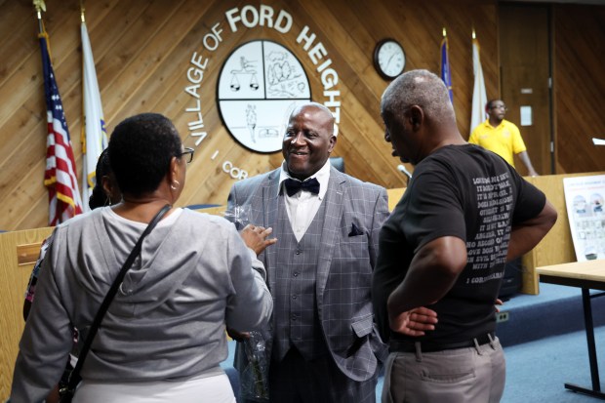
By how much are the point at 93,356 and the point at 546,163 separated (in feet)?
29.5

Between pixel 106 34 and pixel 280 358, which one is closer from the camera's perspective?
pixel 280 358

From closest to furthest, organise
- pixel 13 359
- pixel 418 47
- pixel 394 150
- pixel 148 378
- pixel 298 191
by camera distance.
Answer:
pixel 148 378
pixel 394 150
pixel 298 191
pixel 13 359
pixel 418 47

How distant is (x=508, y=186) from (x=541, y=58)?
8.53 m

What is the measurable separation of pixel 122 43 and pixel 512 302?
13.4ft

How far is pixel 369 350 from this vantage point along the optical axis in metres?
2.33

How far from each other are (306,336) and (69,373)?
72cm

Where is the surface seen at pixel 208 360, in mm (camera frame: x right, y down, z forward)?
(-214, 362, 1653)

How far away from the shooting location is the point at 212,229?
164 cm

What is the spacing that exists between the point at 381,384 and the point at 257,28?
4179mm

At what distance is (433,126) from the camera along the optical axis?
5.98ft

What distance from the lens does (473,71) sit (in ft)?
29.2

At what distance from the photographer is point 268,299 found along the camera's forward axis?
1792mm

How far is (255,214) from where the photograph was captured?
8.06ft

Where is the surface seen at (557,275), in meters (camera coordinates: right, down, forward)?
(1.34, 0.39, 3.81)

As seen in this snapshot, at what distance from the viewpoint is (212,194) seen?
709 centimetres

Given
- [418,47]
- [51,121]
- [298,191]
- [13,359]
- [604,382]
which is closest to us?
[298,191]

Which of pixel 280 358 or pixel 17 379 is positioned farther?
pixel 280 358

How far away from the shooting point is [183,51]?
22.8 feet

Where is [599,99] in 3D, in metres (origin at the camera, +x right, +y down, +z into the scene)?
(4.21, -1.45, 10.29)

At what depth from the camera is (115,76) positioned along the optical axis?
659 centimetres

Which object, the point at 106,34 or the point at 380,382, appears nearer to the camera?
the point at 380,382

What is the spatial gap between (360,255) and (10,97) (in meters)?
4.67
